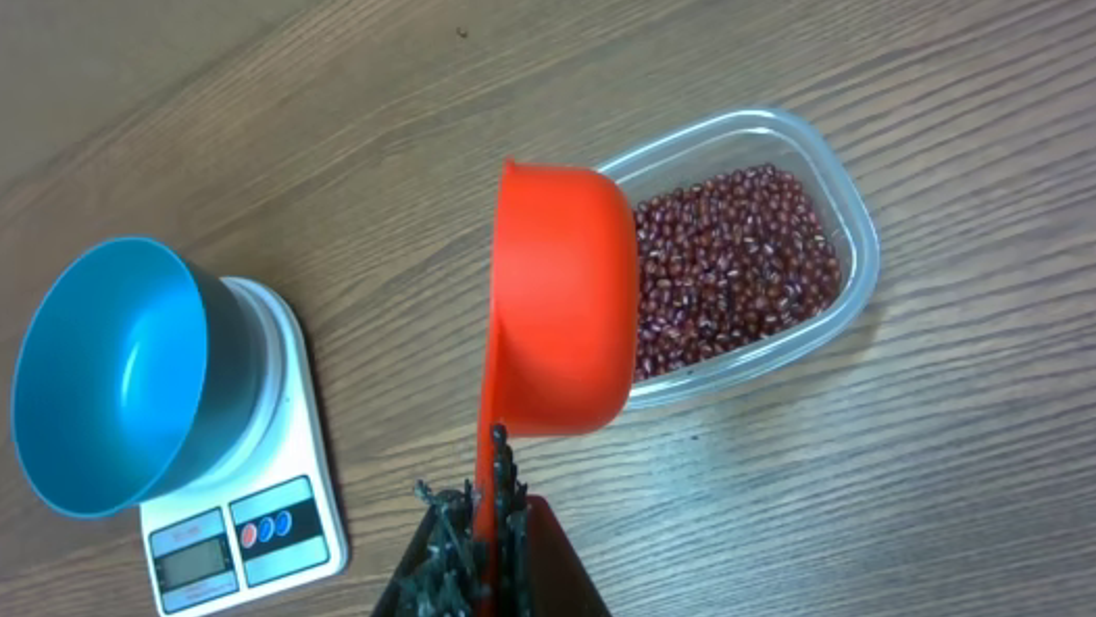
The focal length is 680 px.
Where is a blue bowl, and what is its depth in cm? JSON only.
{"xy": [136, 369], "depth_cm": 47.3}
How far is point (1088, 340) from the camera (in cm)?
30.2
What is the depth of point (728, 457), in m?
0.350
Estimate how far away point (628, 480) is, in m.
0.367
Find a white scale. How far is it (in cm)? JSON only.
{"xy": [244, 532], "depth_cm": 43.4}
